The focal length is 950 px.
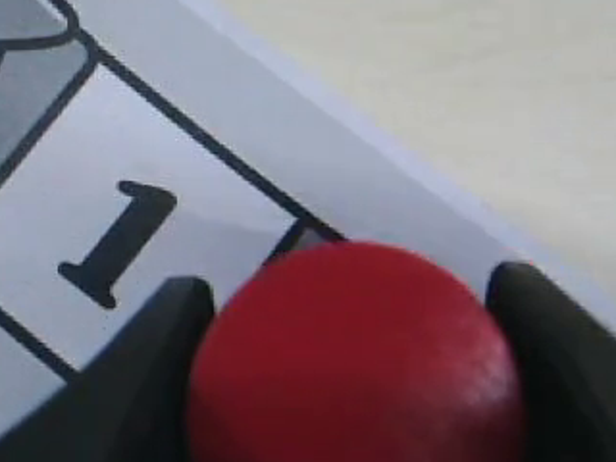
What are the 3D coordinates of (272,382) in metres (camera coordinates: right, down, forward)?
(-0.004, 0.015, 0.097)

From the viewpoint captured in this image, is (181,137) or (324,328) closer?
(324,328)

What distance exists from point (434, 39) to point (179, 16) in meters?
0.05

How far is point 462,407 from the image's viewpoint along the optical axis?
0.315 feet

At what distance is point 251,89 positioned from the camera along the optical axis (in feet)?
0.55

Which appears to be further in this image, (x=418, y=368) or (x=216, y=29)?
(x=216, y=29)

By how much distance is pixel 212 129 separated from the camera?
0.17m

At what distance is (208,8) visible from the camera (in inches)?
6.58

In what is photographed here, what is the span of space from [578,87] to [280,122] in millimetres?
53

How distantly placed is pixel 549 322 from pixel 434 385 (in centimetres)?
1.4

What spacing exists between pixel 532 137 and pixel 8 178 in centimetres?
9.2

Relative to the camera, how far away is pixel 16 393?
0.546 feet

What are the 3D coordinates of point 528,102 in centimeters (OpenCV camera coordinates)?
(3.9, -2.3, 16.7)

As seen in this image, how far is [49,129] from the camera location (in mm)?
167

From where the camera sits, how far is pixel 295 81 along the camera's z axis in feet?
0.55

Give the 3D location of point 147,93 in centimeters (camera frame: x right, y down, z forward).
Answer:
(-2.9, -2.4, 16.7)

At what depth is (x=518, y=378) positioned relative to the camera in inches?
3.89

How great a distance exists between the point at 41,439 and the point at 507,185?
10.6 cm

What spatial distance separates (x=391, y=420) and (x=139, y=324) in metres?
0.03

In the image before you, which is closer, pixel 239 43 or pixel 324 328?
pixel 324 328

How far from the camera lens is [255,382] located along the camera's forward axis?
97mm
